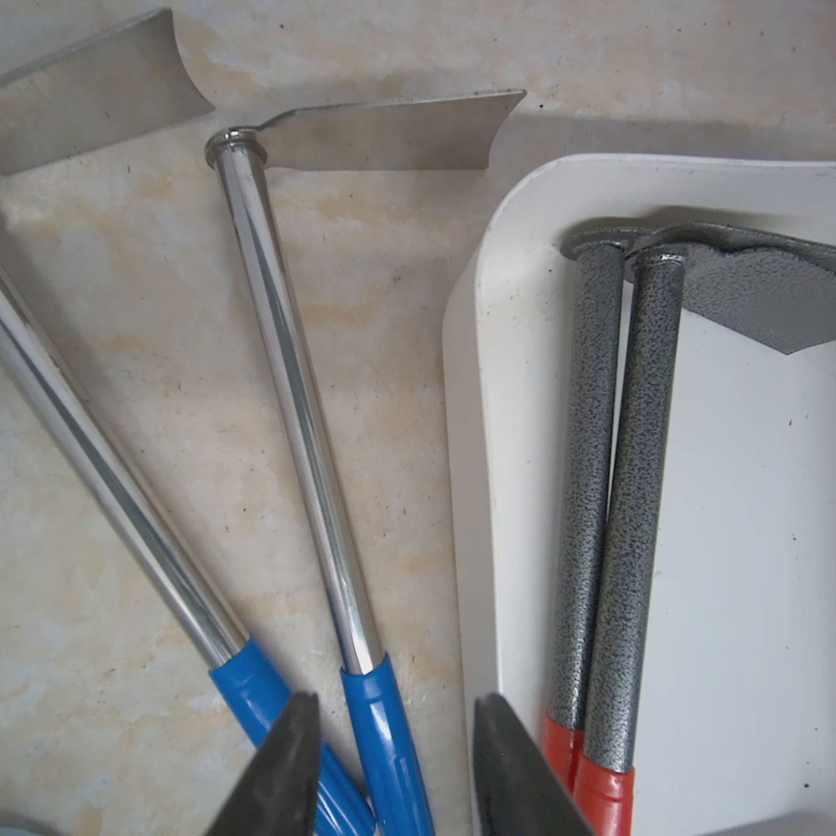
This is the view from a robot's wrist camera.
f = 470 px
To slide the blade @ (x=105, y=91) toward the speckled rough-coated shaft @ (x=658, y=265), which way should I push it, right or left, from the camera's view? right
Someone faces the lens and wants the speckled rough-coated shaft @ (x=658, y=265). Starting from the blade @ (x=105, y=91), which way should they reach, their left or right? left
